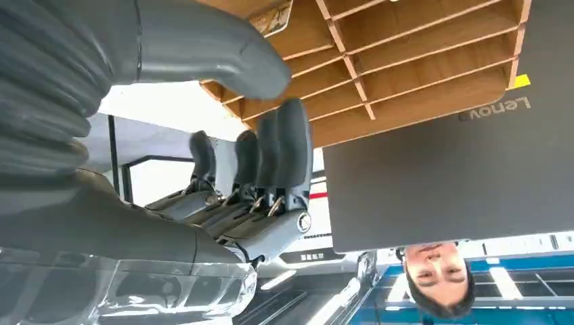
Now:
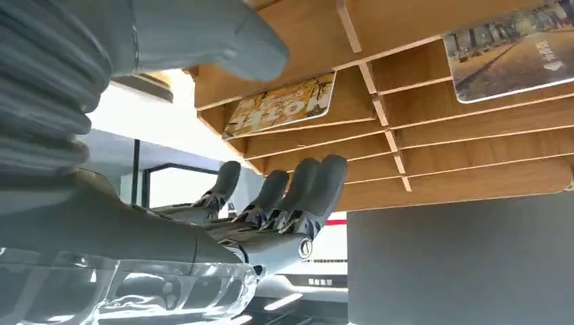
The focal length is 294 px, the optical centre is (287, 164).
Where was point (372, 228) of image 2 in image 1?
[347, 164]
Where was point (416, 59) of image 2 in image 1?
out of view
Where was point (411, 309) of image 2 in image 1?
[386, 228]
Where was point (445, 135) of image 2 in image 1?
[396, 55]
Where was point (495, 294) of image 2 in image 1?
[455, 202]
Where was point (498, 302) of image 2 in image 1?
[457, 209]
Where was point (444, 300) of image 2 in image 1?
[413, 215]
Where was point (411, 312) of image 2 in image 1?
[386, 230]
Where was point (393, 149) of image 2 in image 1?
[353, 76]
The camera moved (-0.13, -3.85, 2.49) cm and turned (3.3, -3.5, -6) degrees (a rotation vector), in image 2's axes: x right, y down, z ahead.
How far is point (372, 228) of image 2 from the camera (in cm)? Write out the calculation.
Same point in image 1: (347, 164)
Lens distortion: small
Corrected for the turn = (347, 164) rotated by (-3.3, 3.5, 6) degrees = (365, 188)
Shift in y = 188 − 228 = -40 px
Pixels from centre = 188 − 164 = 24 px
Depth = (focal length × move down − pixels from centre × move ahead) ÷ shift = (294 × (-3.85) − 24 × 2.49) ÷ (-40) = (-1131.9 − 59.76) ÷ (-40) = -1191.66 ÷ (-40) = 29.8 cm
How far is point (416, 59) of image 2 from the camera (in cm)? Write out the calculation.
Same point in image 1: out of view, so can't triangulate
Estimated depth ≈ 14.8 cm
